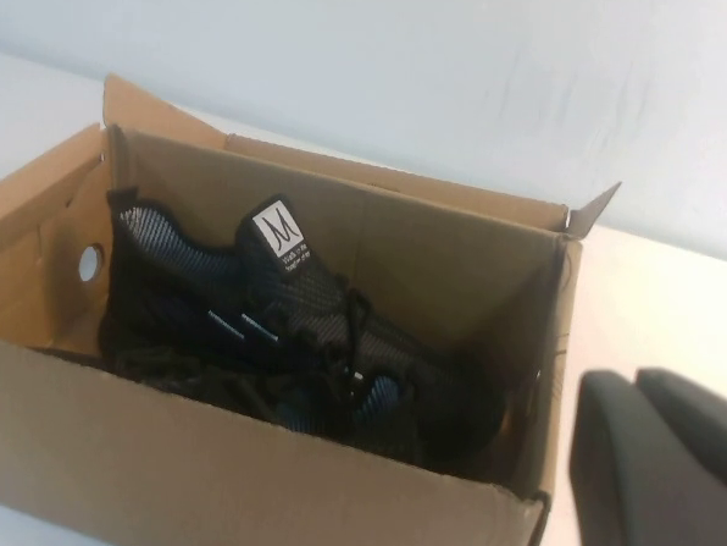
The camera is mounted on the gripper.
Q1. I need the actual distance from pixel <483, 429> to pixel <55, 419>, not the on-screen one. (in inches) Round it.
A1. They're about 9 in apart.

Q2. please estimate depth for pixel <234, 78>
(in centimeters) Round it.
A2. It's roughly 84 cm from the lens.

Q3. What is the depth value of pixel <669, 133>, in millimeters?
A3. Pixel <669, 133> sits about 683 mm away.

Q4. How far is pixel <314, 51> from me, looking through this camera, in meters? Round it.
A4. 0.79 m, roughly.

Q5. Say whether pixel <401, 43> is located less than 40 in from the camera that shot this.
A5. yes

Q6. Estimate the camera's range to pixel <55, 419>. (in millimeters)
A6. It's 328 mm away.

